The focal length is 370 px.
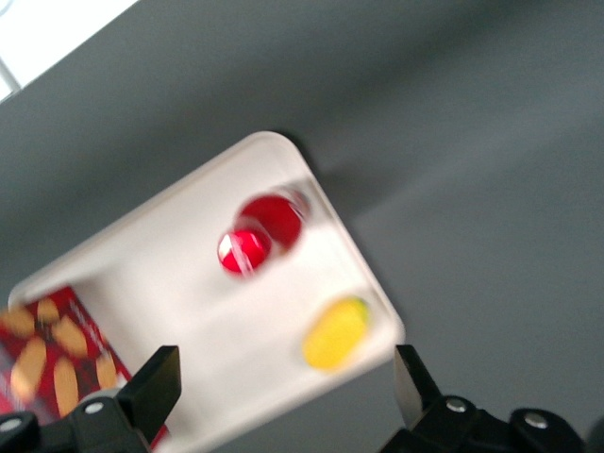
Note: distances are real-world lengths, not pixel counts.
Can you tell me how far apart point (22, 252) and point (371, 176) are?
390mm

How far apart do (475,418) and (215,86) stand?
35.5 cm

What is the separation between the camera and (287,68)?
35.4cm

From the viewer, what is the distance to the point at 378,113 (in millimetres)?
356

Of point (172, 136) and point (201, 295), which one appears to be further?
point (201, 295)

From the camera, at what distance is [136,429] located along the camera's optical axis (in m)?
0.106

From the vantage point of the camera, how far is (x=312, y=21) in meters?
0.346

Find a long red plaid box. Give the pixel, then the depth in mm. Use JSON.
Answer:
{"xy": [52, 354], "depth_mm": 337}

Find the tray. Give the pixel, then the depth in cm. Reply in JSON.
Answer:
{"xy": [189, 311], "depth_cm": 39.8}

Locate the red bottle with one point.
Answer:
(260, 235)

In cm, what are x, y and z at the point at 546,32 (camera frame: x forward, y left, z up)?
(33.6, -22.5, 18.2)

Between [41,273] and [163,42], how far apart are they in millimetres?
283

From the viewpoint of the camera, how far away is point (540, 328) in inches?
15.05

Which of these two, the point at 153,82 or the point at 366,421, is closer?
the point at 153,82

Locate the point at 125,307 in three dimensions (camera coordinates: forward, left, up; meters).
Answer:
(0.400, 0.200, -0.089)

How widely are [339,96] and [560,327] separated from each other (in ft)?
1.093

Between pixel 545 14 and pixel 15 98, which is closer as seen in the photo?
pixel 545 14

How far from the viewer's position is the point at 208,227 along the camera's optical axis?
1.253ft

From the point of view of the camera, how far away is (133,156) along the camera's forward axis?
375 mm

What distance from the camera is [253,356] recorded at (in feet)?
1.319
